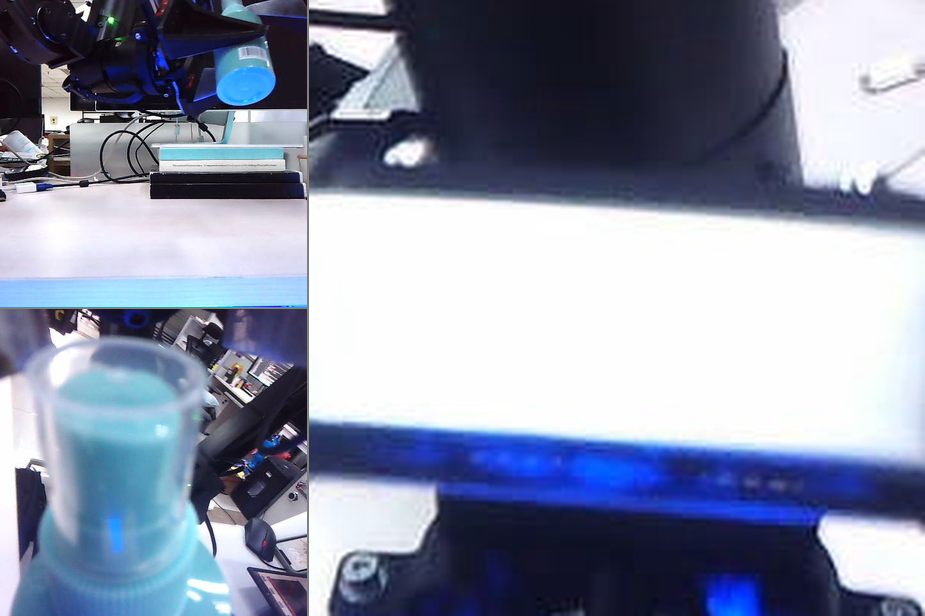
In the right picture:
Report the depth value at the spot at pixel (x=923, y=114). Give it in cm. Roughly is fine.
Roughly 60 centimetres.
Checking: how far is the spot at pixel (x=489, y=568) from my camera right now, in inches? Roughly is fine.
Roughly 7 inches.
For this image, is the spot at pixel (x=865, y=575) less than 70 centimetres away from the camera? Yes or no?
Yes.
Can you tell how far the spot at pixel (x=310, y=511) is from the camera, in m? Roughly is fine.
Roughly 0.64 metres.
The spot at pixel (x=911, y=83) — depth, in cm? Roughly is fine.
Roughly 63 centimetres.
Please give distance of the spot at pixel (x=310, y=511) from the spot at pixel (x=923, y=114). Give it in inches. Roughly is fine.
Roughly 13 inches.
